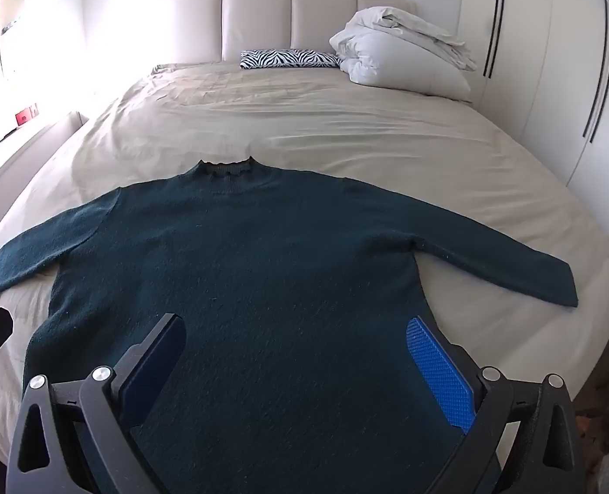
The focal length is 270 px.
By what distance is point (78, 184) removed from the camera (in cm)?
42.8

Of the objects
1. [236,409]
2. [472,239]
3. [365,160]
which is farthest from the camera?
[365,160]

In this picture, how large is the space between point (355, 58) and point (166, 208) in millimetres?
1267

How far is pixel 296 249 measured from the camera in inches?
14.07

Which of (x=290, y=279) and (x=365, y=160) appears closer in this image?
(x=290, y=279)

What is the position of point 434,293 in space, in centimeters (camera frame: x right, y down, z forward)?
(17.4, 6.3, 32.5)

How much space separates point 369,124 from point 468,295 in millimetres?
576

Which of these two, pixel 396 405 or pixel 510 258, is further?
pixel 510 258

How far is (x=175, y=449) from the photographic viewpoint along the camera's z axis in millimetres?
173

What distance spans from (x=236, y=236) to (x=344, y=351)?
0.206 metres

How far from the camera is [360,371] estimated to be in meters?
0.252

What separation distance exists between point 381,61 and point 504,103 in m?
1.273

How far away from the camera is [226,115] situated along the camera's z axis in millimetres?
702

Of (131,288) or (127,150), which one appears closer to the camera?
(131,288)

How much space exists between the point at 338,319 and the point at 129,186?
0.437 meters

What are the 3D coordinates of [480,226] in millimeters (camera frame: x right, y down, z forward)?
(320, -34, 414)

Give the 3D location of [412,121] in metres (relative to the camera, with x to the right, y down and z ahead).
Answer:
(0.364, -0.419, 0.780)

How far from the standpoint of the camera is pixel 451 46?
943mm

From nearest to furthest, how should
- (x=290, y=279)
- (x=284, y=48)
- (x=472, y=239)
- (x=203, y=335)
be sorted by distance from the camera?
(x=203, y=335) < (x=290, y=279) < (x=472, y=239) < (x=284, y=48)

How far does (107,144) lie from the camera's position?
561mm

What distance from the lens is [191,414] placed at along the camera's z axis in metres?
0.202

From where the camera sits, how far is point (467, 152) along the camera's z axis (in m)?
0.660

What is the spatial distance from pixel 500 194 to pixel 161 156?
798mm
